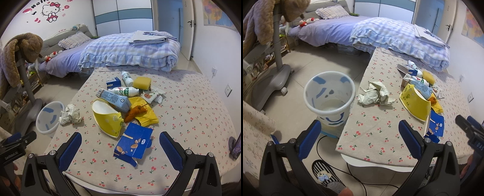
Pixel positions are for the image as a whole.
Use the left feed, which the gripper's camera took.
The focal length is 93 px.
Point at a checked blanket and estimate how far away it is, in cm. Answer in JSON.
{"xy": [129, 50], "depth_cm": 43.9}
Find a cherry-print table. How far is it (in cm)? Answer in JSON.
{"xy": [188, 120], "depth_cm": 25.4}
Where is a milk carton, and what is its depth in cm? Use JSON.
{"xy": [114, 99], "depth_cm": 26.9}
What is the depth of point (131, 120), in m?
0.280
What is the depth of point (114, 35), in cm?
56.5
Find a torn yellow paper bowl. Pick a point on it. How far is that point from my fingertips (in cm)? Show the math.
Where the fingertips would meet: pixel (122, 131), depth ≈ 12.9 cm
Torn yellow paper bowl: pixel (107, 119), depth ≈ 22.4 cm
Forward = object depth − fingertip depth = 22.4 − 12.9 = 9.5 cm
Right of the fingertips ≈ -3.4 cm
Down from the fingertips ≈ -0.5 cm
Straight-line distance = √(forward² + right² + down²) = √(9.5² + (-3.4)² + (-0.5)²) = 10.1 cm
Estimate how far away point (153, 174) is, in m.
0.168
